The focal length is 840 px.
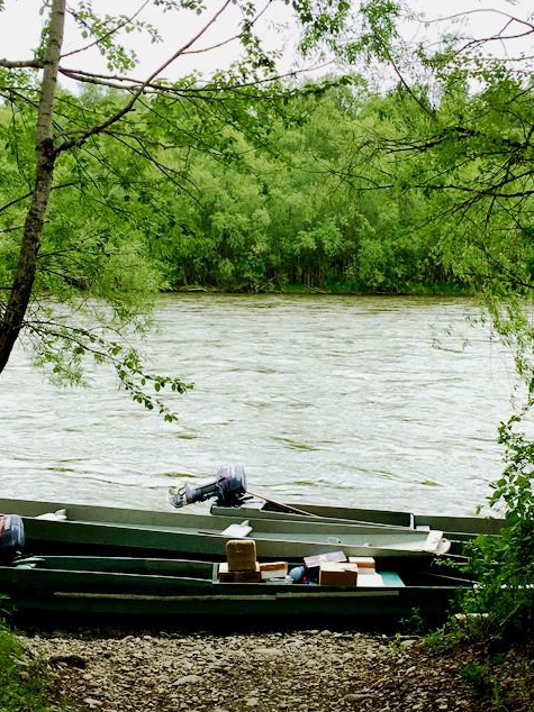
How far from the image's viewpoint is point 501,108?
474cm

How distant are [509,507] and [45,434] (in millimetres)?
13840

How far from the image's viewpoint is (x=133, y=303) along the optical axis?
6.79m

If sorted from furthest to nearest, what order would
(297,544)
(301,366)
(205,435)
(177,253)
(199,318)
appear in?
(199,318) > (301,366) > (205,435) > (297,544) > (177,253)

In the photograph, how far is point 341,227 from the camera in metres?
45.0

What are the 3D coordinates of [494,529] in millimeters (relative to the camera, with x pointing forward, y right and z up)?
(8923, 2457, -1879)

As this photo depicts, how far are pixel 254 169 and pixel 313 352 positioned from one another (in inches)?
848

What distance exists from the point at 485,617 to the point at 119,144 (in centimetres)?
429

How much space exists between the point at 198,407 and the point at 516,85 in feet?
50.6

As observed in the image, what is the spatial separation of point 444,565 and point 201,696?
3654 mm

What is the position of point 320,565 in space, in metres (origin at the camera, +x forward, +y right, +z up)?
(7.71, 0.50, -1.96)

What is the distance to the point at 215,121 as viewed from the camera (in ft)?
19.7

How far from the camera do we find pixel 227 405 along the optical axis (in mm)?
19846

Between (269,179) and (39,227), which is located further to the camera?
(269,179)

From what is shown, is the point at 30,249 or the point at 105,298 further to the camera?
the point at 105,298

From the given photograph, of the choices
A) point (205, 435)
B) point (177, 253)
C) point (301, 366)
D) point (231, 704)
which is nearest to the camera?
point (231, 704)

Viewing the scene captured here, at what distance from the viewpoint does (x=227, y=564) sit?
780cm

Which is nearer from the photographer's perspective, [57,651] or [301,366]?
[57,651]

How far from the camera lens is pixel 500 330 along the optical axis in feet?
18.7

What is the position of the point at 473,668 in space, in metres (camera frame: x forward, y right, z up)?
(4.68, 1.18, -1.79)

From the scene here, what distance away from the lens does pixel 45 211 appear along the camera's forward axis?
5793mm

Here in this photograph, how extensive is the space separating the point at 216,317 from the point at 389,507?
23.5m

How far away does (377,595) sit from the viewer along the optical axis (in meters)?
7.11
